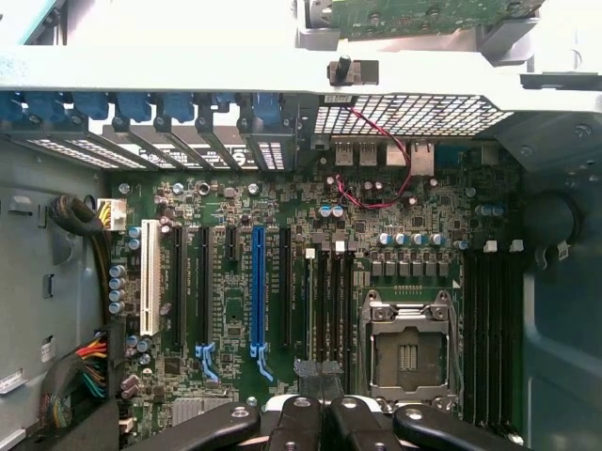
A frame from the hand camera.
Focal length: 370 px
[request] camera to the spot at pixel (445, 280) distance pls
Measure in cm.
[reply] 29.2 cm, roughly.
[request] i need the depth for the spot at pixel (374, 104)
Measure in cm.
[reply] I'd say 19.7 cm.
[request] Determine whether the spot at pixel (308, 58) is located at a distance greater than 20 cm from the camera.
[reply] no
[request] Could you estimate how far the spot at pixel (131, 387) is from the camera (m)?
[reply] The depth is 0.280 m.
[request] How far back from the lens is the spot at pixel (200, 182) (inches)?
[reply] About 11.4 in.
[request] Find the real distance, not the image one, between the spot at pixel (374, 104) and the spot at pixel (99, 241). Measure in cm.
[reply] Best guess: 22.0 cm.
